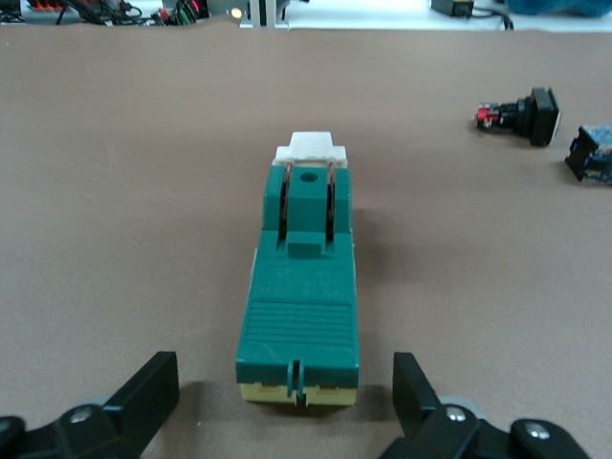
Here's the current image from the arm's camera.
What distance is the spot at (x=420, y=337) from the camera at (meters)? No need to be exact. Answer in a sentence. Answer: It's roughly 0.17 m from the lens.
please estimate depth for the spot at (x=55, y=393)
In meters, please. No need to be exact. Tell me briefly. Answer: 0.15 m.
What is the Euclidean distance between the spot at (x=420, y=337) and the spot at (x=340, y=135) (meters)? No need to be exact. Answer in a sentence. Answer: That's roughly 0.20 m.
Find the depth of the spot at (x=422, y=244). In meters, please. No need to be exact. Answer in a sentence. Answer: The depth is 0.22 m.
